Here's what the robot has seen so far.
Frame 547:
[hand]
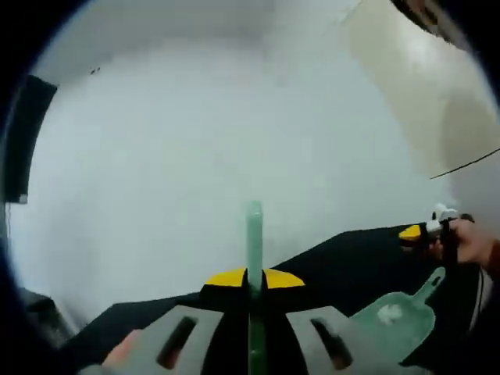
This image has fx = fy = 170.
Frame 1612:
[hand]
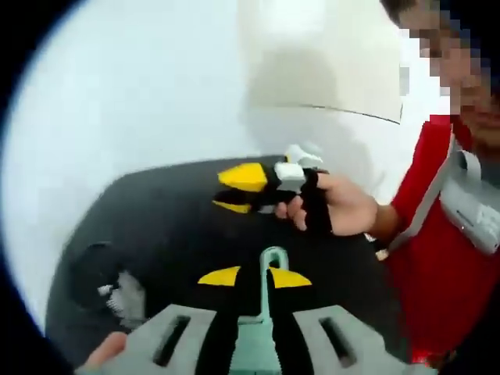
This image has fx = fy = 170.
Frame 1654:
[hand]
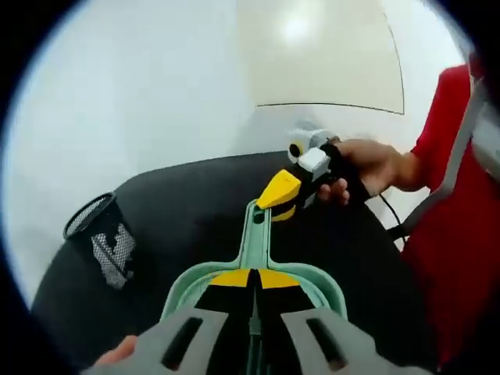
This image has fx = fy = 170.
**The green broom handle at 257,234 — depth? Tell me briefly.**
Depth: 14.3 centimeters.

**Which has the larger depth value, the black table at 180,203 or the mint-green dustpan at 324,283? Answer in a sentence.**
It would be the black table.

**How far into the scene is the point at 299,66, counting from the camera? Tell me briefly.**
Estimated at 37.1 centimeters.

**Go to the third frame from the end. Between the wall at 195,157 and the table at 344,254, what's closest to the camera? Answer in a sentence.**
It's the table.

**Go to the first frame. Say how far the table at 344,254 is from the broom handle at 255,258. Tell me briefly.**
approx 54.8 centimeters

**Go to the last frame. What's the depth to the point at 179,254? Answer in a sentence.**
The point at 179,254 sits about 17.9 centimeters away.

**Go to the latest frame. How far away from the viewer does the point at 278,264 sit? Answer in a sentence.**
It's 11.6 centimeters away.

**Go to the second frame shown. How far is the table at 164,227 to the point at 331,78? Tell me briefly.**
Somewhere around 55.5 centimeters.

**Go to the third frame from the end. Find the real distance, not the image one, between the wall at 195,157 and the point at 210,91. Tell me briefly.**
Straight line: 37.8 centimeters.

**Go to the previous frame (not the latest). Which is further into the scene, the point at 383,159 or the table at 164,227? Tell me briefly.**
Probably the point at 383,159.

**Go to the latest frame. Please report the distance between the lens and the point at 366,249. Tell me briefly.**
14.5 centimeters or so.

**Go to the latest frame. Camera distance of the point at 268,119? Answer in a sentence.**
That's 46.6 centimeters.

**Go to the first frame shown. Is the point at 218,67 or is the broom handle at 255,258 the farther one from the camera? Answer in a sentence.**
I think the point at 218,67.

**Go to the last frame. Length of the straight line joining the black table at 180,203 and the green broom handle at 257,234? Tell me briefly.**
Somewhere around 20.5 centimeters.

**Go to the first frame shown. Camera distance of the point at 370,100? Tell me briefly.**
46.8 centimeters, roughly.

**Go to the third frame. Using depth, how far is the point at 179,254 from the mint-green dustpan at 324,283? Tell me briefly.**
approx 16.6 centimeters

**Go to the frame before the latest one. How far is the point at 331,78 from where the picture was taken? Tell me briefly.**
35.1 centimeters from the camera.

